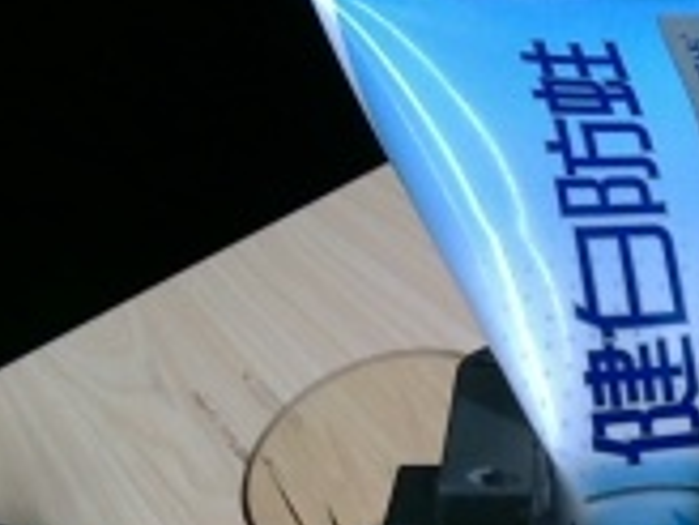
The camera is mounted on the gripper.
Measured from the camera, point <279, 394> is 42.8 cm away.
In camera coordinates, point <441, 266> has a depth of 47.6 cm.
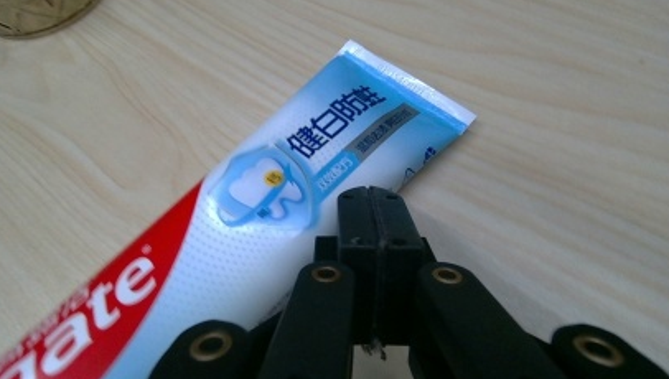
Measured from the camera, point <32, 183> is 14.1 cm away.
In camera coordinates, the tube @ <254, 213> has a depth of 9.9 cm.
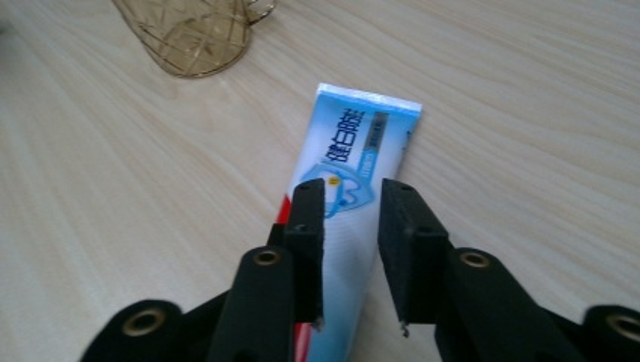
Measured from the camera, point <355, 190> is 15.6 cm away.
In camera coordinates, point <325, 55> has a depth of 21.6 cm.
